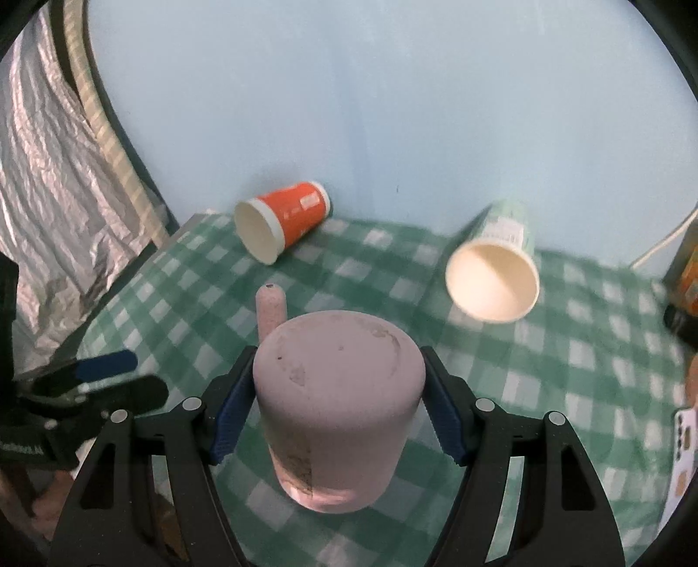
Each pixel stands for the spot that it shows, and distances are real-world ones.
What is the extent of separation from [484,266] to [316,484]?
0.26 meters

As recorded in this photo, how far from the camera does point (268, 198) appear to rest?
30.0 centimetres

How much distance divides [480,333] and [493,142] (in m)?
0.20

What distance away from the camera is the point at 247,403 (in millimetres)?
91

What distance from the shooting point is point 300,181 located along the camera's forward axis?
0.37 meters

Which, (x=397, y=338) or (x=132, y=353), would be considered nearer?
(x=397, y=338)

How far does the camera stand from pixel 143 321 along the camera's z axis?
0.999 ft

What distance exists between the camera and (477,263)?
0.25m

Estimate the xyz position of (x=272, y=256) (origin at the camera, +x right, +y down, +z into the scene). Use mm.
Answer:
(-81, -33, 319)

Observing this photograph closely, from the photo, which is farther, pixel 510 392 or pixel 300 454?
pixel 510 392

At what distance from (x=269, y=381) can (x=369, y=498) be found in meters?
0.10

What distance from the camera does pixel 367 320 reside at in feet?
0.40

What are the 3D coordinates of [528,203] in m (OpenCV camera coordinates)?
(0.227, -0.095, 0.252)

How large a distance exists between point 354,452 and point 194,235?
0.46 metres

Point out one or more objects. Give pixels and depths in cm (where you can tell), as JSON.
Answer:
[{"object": "orange paper cup", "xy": [278, 222], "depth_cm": 29.3}, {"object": "pink mug", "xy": [337, 392], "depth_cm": 8.1}, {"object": "green checked tablecloth", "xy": [589, 375]}, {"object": "green paper cup", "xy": [497, 270], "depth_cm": 25.4}]

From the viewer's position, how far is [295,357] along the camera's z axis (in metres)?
0.09

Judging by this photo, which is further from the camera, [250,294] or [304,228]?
[304,228]

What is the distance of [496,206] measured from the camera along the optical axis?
0.824ft
